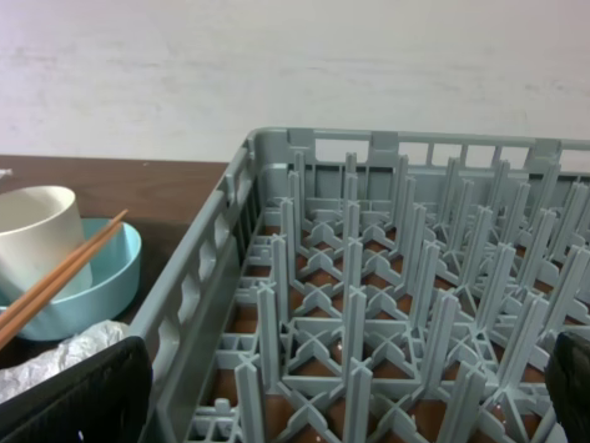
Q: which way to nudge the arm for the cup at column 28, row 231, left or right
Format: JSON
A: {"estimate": "left"}
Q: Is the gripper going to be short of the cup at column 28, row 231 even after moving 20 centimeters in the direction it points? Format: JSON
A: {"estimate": false}
